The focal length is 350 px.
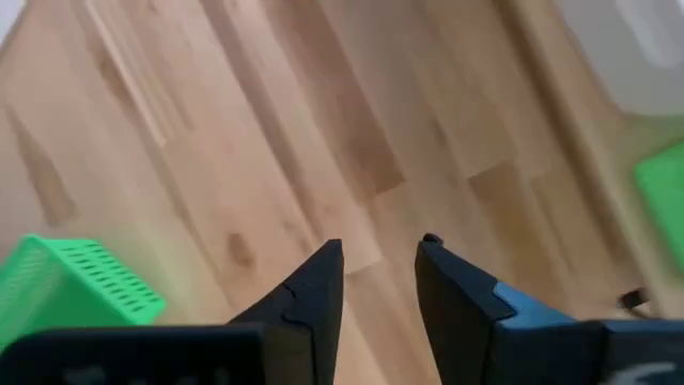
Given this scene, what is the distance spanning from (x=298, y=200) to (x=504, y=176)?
16.6cm

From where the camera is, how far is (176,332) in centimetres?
3.5

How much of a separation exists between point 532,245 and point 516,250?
0.01 metres

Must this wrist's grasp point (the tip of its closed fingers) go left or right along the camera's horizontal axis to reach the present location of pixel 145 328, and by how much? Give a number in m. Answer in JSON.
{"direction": "left", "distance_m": 0.032}

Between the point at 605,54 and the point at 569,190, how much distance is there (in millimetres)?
107

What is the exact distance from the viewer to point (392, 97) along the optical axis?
10.81 inches

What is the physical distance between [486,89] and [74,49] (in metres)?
0.34

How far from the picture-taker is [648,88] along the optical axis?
20.1cm

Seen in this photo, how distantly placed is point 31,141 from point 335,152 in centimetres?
26.6

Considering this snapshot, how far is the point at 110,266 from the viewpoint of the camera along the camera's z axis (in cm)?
28.5

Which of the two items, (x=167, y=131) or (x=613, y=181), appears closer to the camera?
(x=613, y=181)

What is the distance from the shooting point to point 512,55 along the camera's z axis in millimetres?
265

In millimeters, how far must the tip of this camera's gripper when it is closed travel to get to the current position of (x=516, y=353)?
58

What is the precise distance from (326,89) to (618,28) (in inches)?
7.48

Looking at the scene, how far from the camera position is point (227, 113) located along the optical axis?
0.28 m

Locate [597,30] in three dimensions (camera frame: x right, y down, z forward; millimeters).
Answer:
(146, -96, 202)

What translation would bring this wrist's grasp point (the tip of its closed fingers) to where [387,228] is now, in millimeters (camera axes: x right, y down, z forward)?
(21, 9, 175)

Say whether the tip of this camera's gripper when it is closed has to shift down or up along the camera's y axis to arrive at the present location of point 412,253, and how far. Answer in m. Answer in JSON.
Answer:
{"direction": "down", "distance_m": 0.031}

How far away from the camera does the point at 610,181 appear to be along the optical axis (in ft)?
0.74

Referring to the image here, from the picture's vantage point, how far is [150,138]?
0.29m

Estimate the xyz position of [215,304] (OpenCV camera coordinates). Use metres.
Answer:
(-0.115, 0.096, 0.300)

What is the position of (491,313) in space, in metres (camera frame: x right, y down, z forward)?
(0.026, 0.022, 0.062)

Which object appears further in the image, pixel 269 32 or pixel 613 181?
pixel 269 32

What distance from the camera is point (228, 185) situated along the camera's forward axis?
11.41 inches

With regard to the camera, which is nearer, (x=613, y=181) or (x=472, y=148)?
(x=613, y=181)
